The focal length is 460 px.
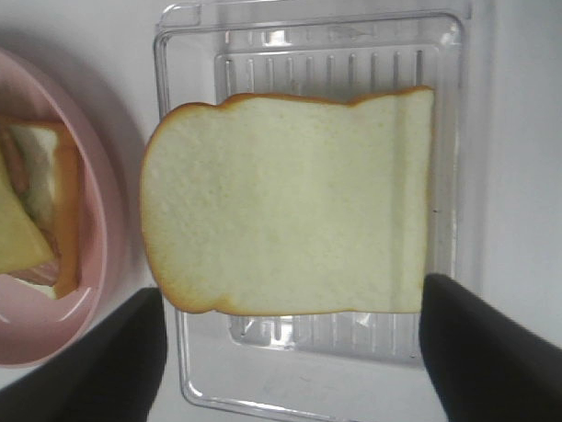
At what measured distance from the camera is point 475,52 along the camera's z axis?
215 mm

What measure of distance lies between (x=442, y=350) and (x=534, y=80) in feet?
0.535

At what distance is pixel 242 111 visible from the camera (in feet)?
0.632

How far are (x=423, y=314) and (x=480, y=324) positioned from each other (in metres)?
0.023

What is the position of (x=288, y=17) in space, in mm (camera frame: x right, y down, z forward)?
(4, -98, 230)

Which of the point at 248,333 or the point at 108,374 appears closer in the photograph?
the point at 108,374

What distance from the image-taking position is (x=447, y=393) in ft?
0.342

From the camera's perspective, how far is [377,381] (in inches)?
10.54

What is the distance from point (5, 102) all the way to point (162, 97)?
105 millimetres

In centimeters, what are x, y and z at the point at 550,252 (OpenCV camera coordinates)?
(13.2, 2.0, 22.8)

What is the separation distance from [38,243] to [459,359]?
24.6 cm

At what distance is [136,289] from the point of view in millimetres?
299

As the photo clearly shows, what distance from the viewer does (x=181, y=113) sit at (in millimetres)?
199

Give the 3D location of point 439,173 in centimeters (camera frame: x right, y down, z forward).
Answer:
(8.0, -1.9, 23.2)

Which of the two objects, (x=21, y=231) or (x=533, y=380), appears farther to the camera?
(x=21, y=231)

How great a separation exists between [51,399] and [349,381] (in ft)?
0.740

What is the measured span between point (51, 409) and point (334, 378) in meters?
0.227

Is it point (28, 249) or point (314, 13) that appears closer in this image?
point (314, 13)

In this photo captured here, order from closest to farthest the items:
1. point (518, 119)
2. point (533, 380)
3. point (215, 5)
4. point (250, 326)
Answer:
1. point (533, 380)
2. point (518, 119)
3. point (215, 5)
4. point (250, 326)

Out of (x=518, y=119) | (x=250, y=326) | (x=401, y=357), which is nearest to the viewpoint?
(x=518, y=119)

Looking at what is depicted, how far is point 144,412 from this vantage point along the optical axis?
106 mm

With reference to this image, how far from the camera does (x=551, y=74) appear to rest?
0.210 m

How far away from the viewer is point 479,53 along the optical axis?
0.215 m
